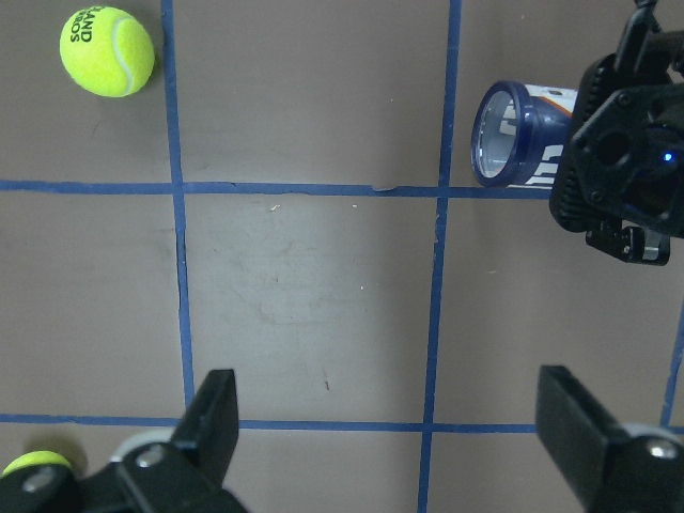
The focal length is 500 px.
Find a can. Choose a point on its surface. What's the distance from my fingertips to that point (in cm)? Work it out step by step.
Where the fingertips would meet: pixel (386, 376), depth ≈ 15.9 cm
Can: pixel (521, 127), depth ≈ 34.4 cm
Forward = object depth − fingertip depth = 34.4 − 15.9 = 18.5 cm
Right of the fingertips ≈ 10.6 cm
Down from the fingertips ≈ -12.6 cm
Total distance = √(forward² + right² + down²) = √(18.5² + 10.6² + (-12.6)²) = 24.8 cm
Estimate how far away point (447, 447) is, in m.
0.507
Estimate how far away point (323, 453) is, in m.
0.509
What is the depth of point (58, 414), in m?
0.499
